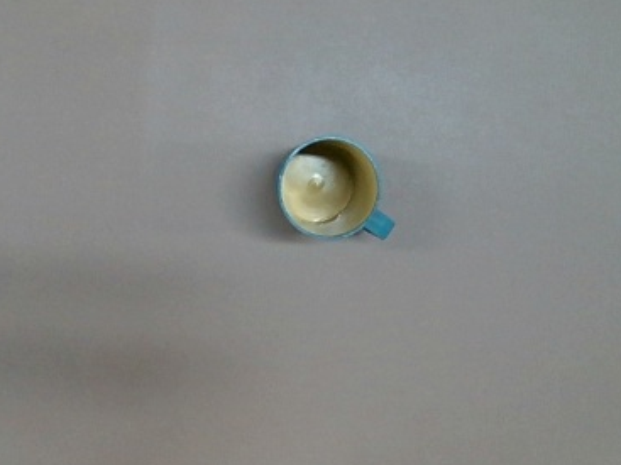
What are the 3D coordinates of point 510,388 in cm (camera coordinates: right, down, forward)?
(19.2, 15.2, 66.0)

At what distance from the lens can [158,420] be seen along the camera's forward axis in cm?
62.7

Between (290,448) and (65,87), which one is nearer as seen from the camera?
(65,87)

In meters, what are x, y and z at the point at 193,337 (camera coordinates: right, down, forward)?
(-0.114, 0.102, 0.623)

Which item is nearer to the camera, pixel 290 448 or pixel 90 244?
pixel 90 244

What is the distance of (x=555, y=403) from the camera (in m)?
0.666

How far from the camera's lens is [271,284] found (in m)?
0.626

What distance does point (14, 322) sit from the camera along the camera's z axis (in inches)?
23.73

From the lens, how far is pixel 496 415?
0.661 metres

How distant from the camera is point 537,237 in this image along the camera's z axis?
647 mm

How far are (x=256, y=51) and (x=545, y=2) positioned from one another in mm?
264

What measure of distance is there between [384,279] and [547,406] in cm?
20.6

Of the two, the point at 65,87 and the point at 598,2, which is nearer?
the point at 65,87

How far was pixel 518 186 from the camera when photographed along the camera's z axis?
0.641 m

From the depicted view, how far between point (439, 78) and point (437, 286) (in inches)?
7.62

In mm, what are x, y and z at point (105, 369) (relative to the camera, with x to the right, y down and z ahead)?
(-200, 134, 616)

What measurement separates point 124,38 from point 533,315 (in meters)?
0.466

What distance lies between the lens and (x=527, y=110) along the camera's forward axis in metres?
0.634

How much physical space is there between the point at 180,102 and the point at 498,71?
0.292 meters

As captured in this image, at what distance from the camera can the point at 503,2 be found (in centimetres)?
62.3

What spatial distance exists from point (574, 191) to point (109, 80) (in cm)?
44.6
